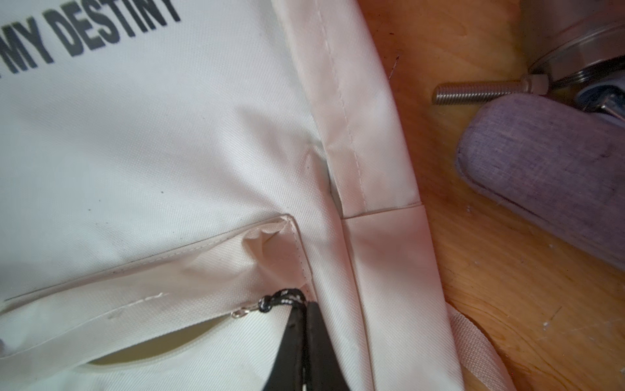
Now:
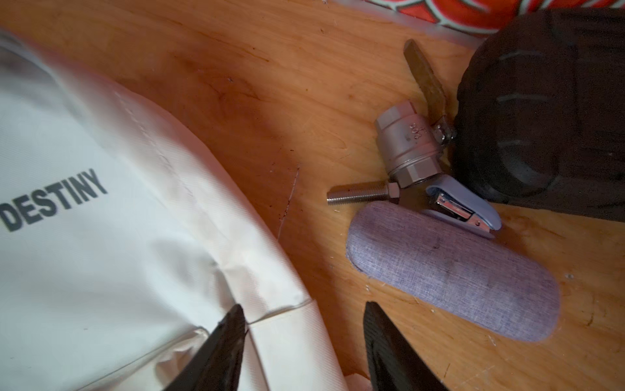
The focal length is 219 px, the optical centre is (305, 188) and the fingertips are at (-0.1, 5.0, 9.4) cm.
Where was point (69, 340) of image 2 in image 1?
[147, 200]
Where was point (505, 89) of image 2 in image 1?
out of view
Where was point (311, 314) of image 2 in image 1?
[418, 218]
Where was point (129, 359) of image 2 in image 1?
[209, 233]
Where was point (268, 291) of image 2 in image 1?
[372, 185]
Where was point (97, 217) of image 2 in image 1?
[168, 58]
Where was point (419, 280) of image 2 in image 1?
[564, 196]
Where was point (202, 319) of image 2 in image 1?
[290, 206]
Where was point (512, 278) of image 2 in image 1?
out of view
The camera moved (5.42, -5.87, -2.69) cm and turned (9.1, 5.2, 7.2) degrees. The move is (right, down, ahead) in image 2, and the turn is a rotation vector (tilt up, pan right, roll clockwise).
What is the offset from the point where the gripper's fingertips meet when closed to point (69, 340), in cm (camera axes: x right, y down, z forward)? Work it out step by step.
In image 1: (147, 200)
Lens distortion: small, but non-square pixels can throw off triangulation
Depth ~ 14.5 cm
Right of the camera ~ -15.7 cm
Down from the camera ~ 9.5 cm
From the fingertips = (right, down, depth) - fingertips = (-15.7, 9.5, 14.5) - (-0.1, 5.0, 9.4) = (-15.6, 4.5, 5.1) cm
If I closed now, would that point be between the fingertips? no
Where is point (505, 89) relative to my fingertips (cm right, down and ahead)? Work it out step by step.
In image 1: out of view, so can't triangulate
Depth ~ 15.9 cm
Right of the camera ~ 14.6 cm
Down from the camera ~ -6.8 cm
From the fingertips = (right, down, depth) - fingertips = (14.6, -6.8, 15.9) - (-0.1, 5.0, 9.4) = (14.7, -11.8, 6.5) cm
If I closed now, would that point be between the fingertips? no
